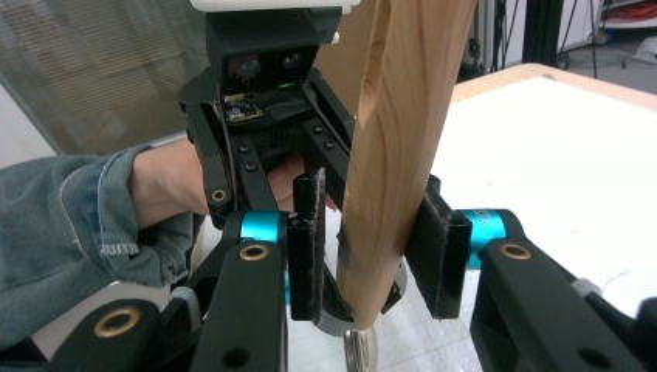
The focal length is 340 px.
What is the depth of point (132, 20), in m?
2.103
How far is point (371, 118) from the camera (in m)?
0.074
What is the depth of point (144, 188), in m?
0.247
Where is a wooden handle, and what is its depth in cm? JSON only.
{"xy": [420, 27], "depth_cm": 6.4}
